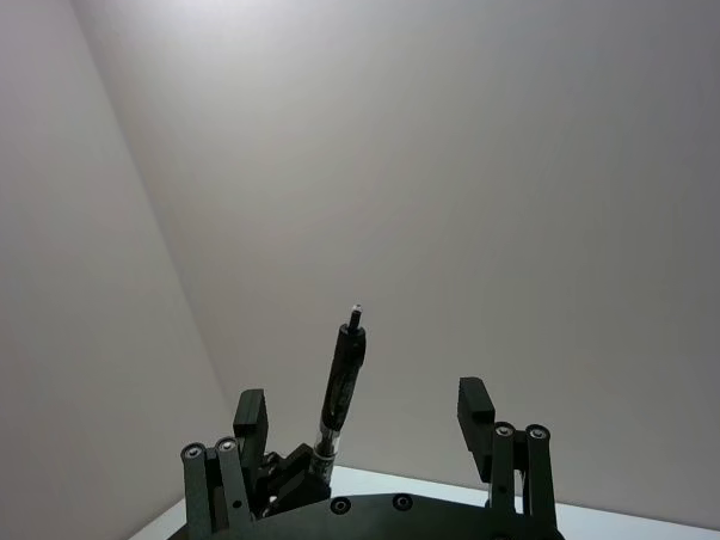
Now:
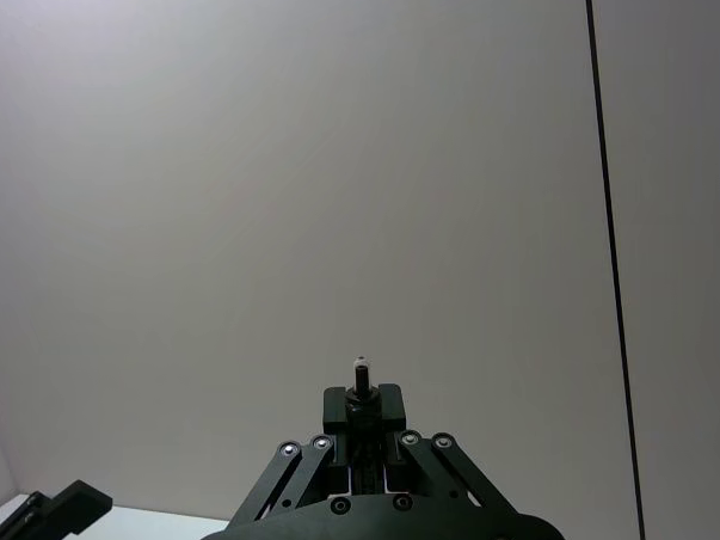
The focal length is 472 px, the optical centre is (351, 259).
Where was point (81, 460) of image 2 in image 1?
[290, 425]
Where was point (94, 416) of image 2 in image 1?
[297, 388]
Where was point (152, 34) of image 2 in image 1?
[310, 55]
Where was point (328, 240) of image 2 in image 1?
[487, 214]
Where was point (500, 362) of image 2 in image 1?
[688, 320]
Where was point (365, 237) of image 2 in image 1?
[523, 206]
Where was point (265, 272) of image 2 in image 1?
[430, 251]
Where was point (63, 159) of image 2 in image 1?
[253, 175]
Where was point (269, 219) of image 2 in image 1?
[428, 201]
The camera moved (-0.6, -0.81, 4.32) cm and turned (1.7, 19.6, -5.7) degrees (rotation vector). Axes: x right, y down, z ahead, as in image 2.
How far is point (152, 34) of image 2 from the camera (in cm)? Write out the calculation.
Same point in image 1: (310, 55)
Lens distortion: small
Corrected for the turn = (310, 55) rotated by (-1.7, -19.6, 5.7) degrees = (160, 43)
Disparity in y = 43 − 34 = 9 px, too small to triangulate
Depth by eye ≈ 51.9 cm
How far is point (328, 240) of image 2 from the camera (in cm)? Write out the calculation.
Same point in image 1: (487, 214)
Lens distortion: small
Corrected for the turn = (487, 214) rotated by (-1.7, -19.6, 5.7) degrees = (325, 235)
Disparity in y = 235 − 240 = -5 px, too small to triangulate
Depth by eye ≈ 50.6 cm
